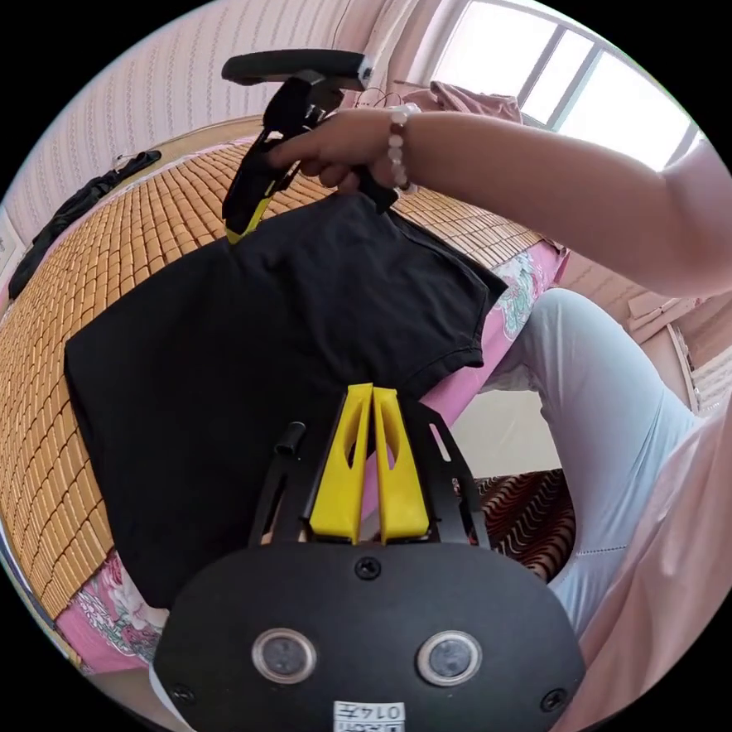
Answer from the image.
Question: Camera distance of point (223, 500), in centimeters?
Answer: In this image, the depth of point (223, 500) is roughly 14.1 centimeters.

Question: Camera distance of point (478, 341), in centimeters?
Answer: In this image, the depth of point (478, 341) is roughly 24.6 centimeters.

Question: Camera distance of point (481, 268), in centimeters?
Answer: In this image, the depth of point (481, 268) is roughly 30.0 centimeters.

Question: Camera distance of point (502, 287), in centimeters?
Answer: In this image, the depth of point (502, 287) is roughly 29.4 centimeters.

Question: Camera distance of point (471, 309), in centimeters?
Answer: In this image, the depth of point (471, 309) is roughly 26.4 centimeters.

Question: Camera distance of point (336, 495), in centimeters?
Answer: In this image, the depth of point (336, 495) is roughly 6.6 centimeters.

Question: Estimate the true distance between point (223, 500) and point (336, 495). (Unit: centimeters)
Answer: Measured in 3D, the distance from point (223, 500) to point (336, 495) is 13.9 centimeters.

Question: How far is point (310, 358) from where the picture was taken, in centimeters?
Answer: Point (310, 358) sits 20.1 centimeters from the camera.

